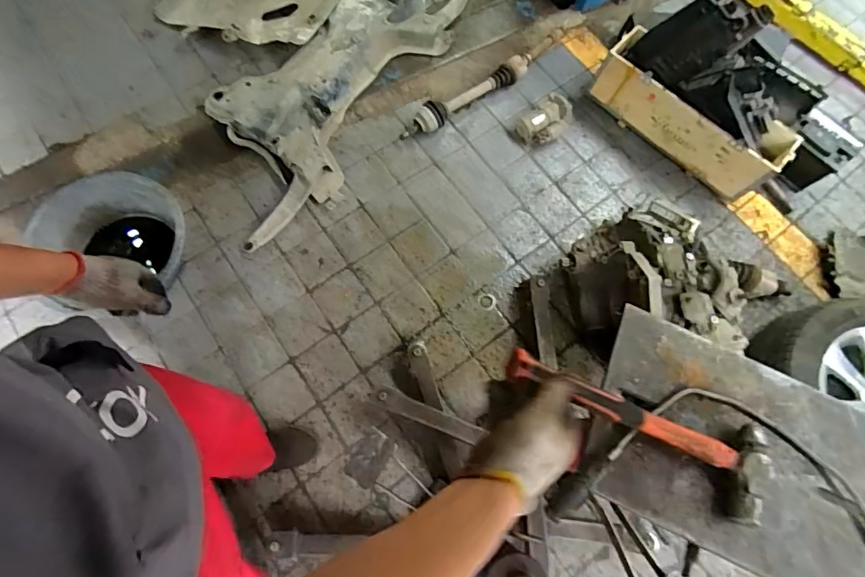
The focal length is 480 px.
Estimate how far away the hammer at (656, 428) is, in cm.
56.8
